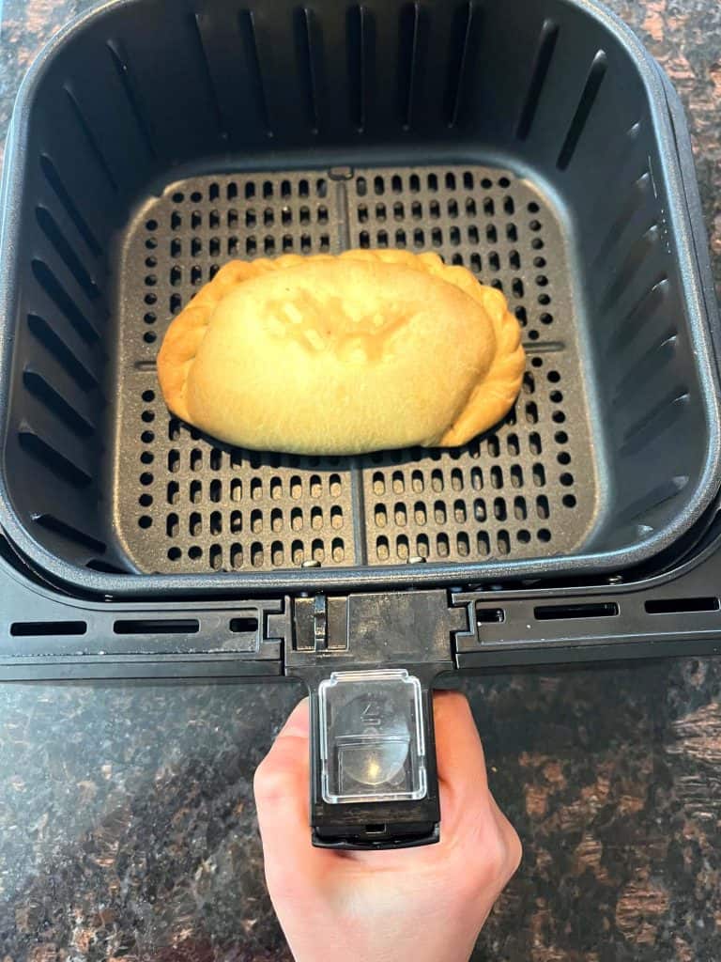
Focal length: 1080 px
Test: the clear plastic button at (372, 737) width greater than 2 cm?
yes
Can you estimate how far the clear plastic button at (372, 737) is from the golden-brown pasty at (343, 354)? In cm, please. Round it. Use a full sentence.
The direct distance between the golden-brown pasty at (343, 354) and the clear plastic button at (372, 737) works out to 17 cm.
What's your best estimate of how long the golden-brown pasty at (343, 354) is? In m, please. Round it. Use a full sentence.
Along its longest axis, the golden-brown pasty at (343, 354) measures 0.16 m.
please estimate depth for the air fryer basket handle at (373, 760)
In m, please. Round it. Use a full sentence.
The distance from the camera to the air fryer basket handle at (373, 760) is 0.35 m.
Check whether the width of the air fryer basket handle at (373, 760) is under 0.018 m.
no
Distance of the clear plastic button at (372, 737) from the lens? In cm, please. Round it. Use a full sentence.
In camera coordinates, the clear plastic button at (372, 737) has a depth of 35 cm.
